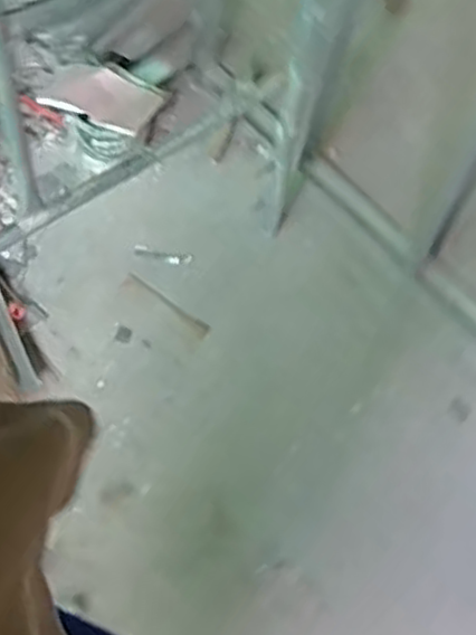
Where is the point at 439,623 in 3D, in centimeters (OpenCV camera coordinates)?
(36.3, 55.3, 154.4)

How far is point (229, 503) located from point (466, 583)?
0.459 meters

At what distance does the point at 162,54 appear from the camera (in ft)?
6.723

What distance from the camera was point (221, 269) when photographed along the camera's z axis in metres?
1.813

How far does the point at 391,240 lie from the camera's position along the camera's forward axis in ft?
5.949

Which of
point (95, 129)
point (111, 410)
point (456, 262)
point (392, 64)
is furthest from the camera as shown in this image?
point (392, 64)

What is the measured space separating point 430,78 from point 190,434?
1.188 m

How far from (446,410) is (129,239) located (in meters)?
0.785

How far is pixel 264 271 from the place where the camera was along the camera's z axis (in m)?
1.798

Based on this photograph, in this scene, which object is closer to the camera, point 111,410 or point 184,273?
point 111,410

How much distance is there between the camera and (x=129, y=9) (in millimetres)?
2105

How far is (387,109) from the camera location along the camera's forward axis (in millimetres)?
2177

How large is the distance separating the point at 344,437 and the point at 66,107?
3.151ft

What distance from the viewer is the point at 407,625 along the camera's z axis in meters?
1.546

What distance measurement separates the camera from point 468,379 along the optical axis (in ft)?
5.615

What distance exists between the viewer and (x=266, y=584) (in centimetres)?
145.7

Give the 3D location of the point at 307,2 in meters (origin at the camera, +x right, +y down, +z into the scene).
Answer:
(0.122, -0.549, 1.368)

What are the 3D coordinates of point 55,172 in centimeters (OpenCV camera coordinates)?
(-45.4, -36.1, 192.8)

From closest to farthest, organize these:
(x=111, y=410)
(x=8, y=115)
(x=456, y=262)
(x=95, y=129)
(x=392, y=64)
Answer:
1. (x=8, y=115)
2. (x=111, y=410)
3. (x=95, y=129)
4. (x=456, y=262)
5. (x=392, y=64)

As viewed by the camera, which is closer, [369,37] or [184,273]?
[184,273]

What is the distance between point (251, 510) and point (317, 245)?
597 mm

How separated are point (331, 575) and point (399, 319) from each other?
1.757 ft
